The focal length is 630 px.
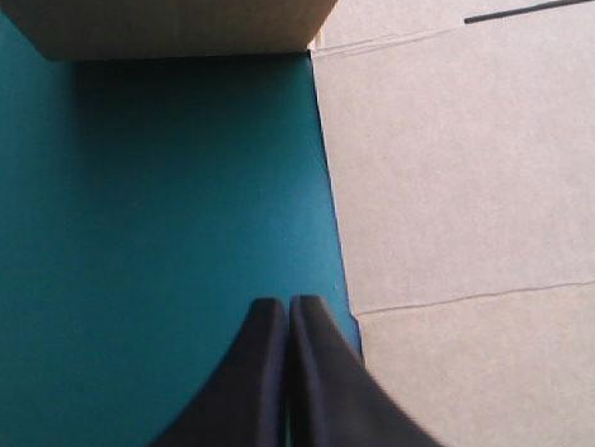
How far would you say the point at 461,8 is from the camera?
0.789 ft

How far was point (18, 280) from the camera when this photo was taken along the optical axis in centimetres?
23.0

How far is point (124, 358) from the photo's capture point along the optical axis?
218mm

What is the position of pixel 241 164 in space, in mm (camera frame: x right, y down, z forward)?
(-21, -22, 233)

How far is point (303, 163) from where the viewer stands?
230 mm

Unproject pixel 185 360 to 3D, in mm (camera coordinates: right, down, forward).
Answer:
(-38, 46, 216)

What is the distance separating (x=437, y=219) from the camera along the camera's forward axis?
0.721 feet

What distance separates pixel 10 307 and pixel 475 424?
0.535 ft

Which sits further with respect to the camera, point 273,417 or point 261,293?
point 261,293

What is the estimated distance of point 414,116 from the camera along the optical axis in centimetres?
23.1

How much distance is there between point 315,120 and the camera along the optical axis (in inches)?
9.24

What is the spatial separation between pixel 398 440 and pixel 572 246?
16.1 cm

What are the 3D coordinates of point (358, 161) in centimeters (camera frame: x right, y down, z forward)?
(2.2, -2.3, 22.8)

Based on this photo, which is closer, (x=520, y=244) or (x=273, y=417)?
(x=273, y=417)

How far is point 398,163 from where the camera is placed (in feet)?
0.744

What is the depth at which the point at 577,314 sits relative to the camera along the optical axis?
207 mm

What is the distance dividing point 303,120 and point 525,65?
0.084 m

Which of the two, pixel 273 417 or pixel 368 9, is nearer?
pixel 273 417

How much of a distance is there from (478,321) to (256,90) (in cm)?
11.6

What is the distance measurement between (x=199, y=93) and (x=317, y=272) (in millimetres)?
85
